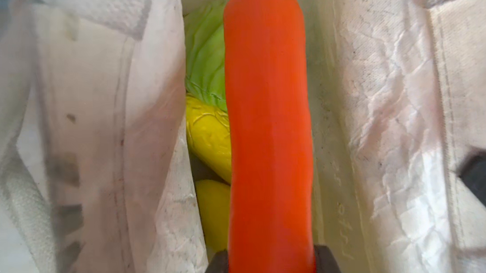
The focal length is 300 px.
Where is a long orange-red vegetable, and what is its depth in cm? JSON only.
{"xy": [270, 237], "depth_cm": 7.7}
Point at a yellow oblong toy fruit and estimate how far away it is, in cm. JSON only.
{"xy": [208, 125], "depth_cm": 26.4}
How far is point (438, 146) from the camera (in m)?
0.138
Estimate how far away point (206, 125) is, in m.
0.264
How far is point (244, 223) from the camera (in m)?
0.080
